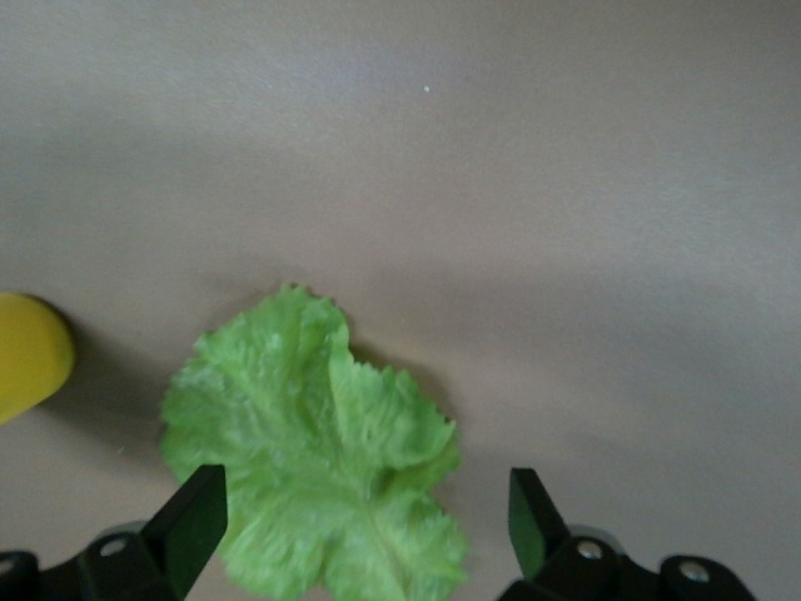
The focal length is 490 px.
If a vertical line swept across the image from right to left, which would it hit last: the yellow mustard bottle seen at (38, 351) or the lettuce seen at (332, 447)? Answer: The yellow mustard bottle
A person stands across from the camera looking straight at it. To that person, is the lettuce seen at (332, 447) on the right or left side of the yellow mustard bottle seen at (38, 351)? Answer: Left
